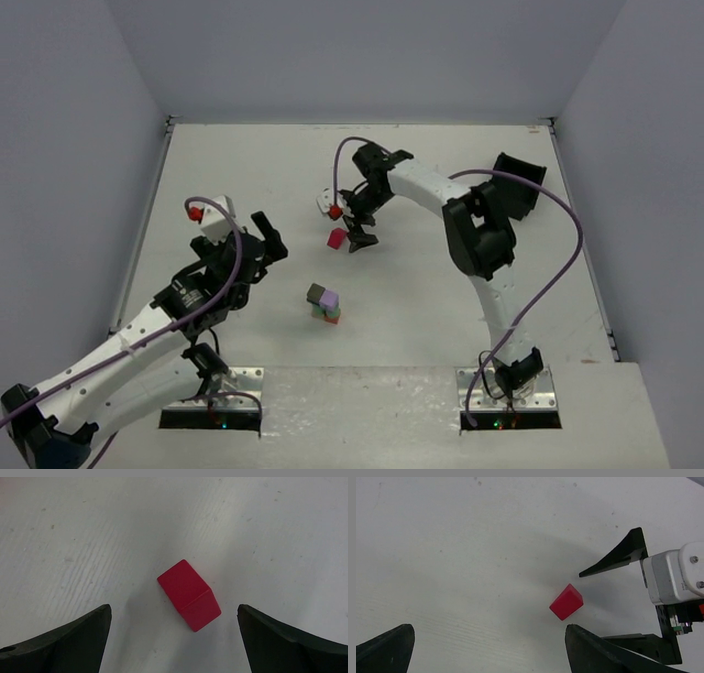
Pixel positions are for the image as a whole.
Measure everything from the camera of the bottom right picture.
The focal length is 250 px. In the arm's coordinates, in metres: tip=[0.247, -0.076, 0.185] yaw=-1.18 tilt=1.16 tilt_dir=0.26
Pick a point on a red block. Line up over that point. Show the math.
Red block: pixel (566, 602)
Where the gripper would land: (450, 662)
Gap right in the picture ≈ 0.160 m
Gap up in the picture ≈ 0.087 m
Picture right, in the arm's axes = (cos(yaw), sin(yaw)) = (cos(-1.18), sin(-1.18)) = (0.381, -0.925)
Picture up, in the arm's axes = (-sin(yaw), cos(yaw)) = (0.925, 0.381)
Move = gap right × picture right + gap up × picture up = 0.160 × (0.381, -0.925) + 0.087 × (0.925, 0.381) = (0.141, -0.115) m
Goal = tip + move = (0.247, -0.076) + (0.141, -0.115) = (0.388, -0.191) m
Length of the move = √(0.141² + (-0.115)²) = 0.182 m
Already lined up (within 0.02 m)? 0.182 ≥ 0.02, so no
